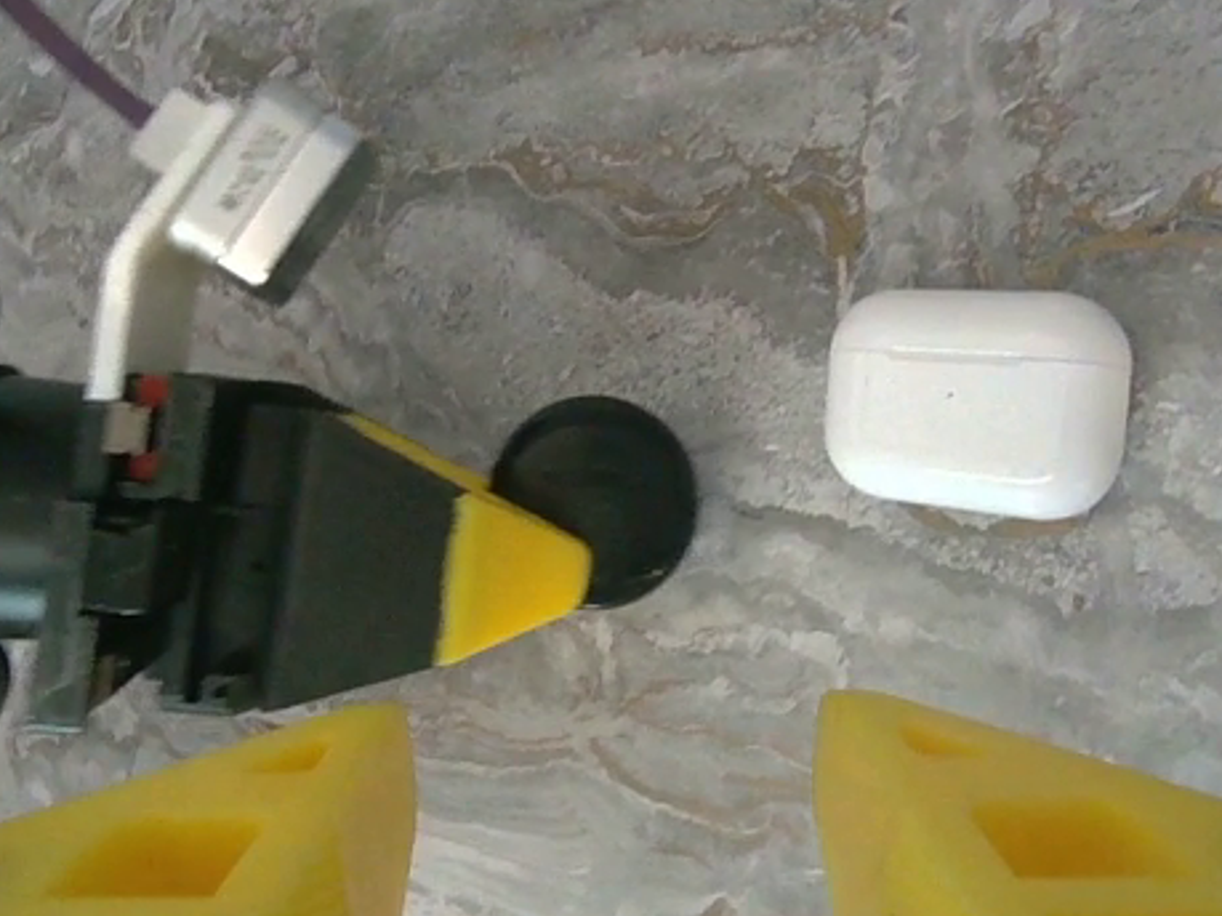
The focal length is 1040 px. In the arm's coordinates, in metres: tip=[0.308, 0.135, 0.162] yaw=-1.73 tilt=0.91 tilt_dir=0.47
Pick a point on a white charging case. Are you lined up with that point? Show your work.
White charging case: at (975, 400)
Where the gripper would land if it went straight down: (1057, 663)
Error right in the picture ≈ -0.004 m
Error up in the picture ≈ 0.051 m
Picture right, in the arm's axes = (cos(yaw), sin(yaw)) = (cos(-1.73), sin(-1.73)) = (-0.159, -0.987)
Picture up, in the arm's axes = (-sin(yaw), cos(yaw)) = (0.987, -0.159)
Move = error right · picture right + error up · picture up = -0.004 · (-0.159, -0.987) + 0.051 · (0.987, -0.159) = (0.051, -0.004) m
Goal = tip + move = (0.308, 0.135) + (0.051, -0.004) = (0.359, 0.131) m
Distance to move = √(0.051² + (-0.004)²) = 0.051 m
Lined up (within 0.02 m)? 0.051 ≥ 0.02, so no
